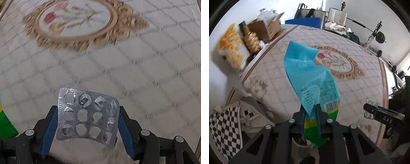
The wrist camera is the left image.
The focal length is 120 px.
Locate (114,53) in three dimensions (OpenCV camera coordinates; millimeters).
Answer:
(29, -59, 250)

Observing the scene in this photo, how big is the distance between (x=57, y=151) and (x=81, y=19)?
314mm

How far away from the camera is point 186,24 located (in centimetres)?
23.6

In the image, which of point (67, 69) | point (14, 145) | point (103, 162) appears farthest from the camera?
point (67, 69)

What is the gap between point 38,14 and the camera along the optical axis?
0.31 metres

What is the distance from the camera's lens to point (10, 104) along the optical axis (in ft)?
0.87

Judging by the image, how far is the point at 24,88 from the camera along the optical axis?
266 mm

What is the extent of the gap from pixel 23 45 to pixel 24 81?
10.9 cm

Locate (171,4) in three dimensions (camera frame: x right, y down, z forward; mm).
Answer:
(204, -205, 251)

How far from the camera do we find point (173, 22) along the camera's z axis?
242 millimetres

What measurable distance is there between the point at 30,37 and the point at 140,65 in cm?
30.1

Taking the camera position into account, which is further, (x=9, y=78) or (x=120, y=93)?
(x=9, y=78)

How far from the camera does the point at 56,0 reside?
312 millimetres

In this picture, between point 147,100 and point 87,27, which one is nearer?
point 147,100

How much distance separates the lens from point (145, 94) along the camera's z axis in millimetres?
225

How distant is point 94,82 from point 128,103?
0.08 meters

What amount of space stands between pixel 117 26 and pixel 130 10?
0.06 meters

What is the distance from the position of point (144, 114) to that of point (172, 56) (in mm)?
135

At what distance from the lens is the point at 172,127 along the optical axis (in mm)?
204

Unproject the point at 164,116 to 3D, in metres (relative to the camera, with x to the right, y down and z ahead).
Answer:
(0.126, 0.067, 0.211)

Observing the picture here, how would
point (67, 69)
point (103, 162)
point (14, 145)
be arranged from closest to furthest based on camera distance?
point (14, 145), point (103, 162), point (67, 69)

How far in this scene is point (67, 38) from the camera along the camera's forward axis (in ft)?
0.90
